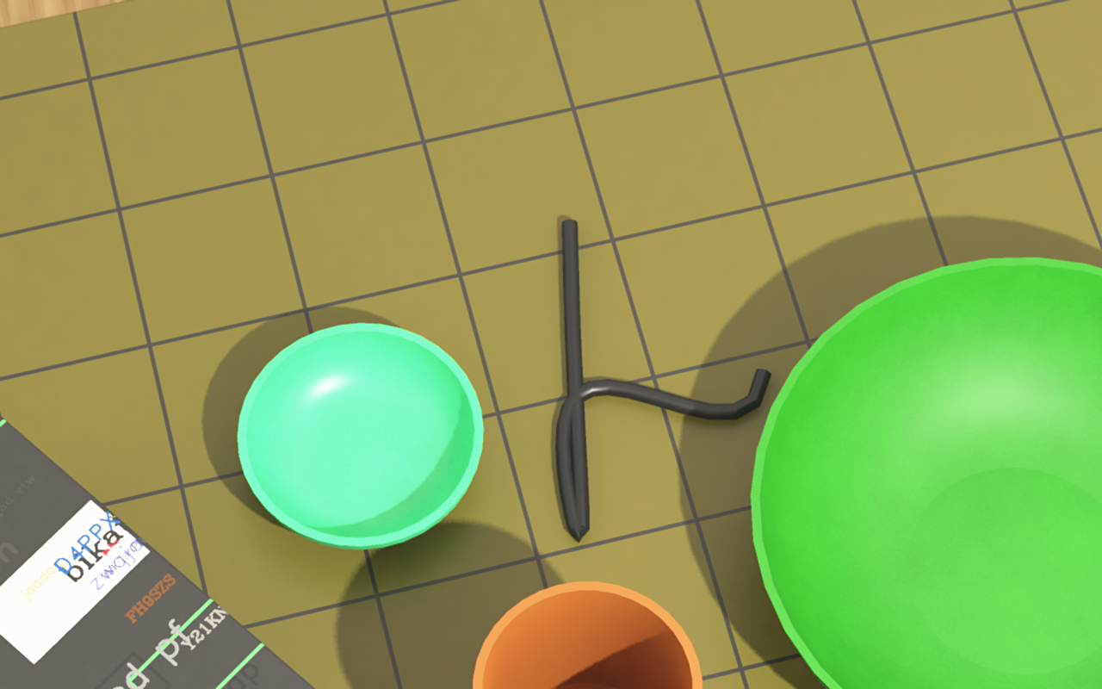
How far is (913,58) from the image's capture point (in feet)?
4.170

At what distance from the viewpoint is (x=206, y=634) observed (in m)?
1.095

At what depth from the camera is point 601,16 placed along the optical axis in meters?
1.280

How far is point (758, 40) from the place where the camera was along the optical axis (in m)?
1.275

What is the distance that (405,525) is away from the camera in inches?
46.25

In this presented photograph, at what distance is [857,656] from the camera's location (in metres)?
1.145

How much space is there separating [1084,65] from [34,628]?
456mm

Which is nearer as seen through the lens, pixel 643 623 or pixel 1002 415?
pixel 643 623

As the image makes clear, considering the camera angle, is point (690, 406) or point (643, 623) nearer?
point (643, 623)

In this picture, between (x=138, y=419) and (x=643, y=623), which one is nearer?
(x=643, y=623)

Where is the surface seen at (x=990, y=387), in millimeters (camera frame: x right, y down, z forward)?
(157, 15, 1194)

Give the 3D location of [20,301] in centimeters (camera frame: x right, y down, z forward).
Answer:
(-19.4, -1.6, 122.5)

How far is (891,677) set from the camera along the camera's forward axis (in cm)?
114.6

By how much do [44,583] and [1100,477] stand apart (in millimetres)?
373

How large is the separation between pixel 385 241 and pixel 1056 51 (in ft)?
0.873

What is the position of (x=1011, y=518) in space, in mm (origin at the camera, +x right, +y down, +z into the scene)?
(162, 61, 1182)

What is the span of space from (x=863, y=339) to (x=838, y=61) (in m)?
0.145

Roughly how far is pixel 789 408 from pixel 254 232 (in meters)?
0.219

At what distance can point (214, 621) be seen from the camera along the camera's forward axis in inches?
43.19

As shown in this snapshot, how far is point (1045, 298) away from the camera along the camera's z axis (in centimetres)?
118.0

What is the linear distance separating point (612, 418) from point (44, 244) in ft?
0.725
